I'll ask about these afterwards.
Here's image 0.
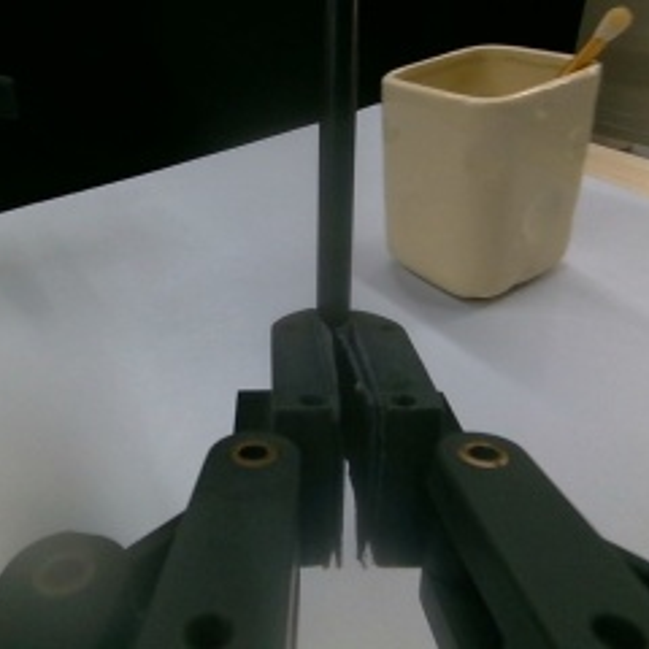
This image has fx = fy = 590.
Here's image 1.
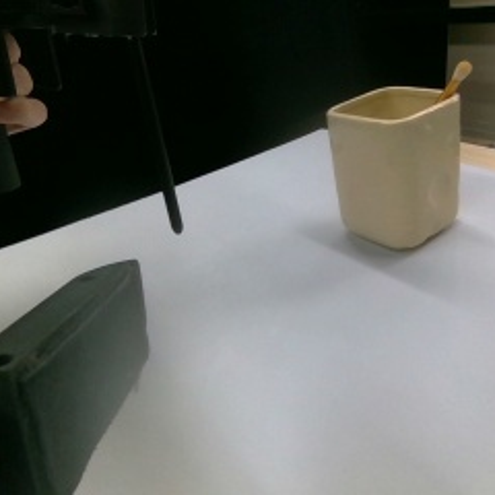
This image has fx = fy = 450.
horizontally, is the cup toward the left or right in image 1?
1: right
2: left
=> 1: right
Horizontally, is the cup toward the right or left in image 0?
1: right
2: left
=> 1: right
